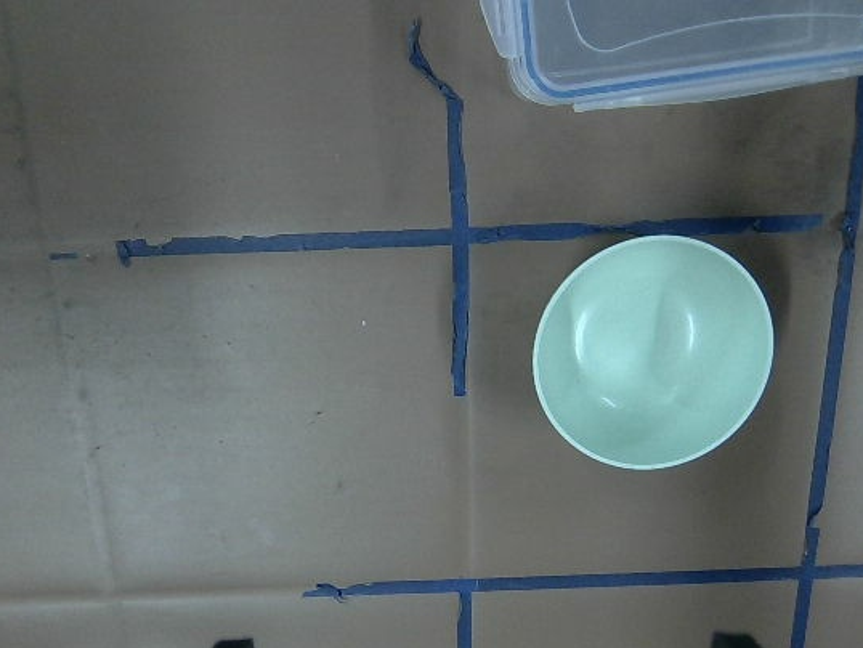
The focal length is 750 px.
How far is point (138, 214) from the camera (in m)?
0.437
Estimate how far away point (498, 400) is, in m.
0.473
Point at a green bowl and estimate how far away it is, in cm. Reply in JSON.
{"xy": [653, 340], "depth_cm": 45.8}
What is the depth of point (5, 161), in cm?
42.9
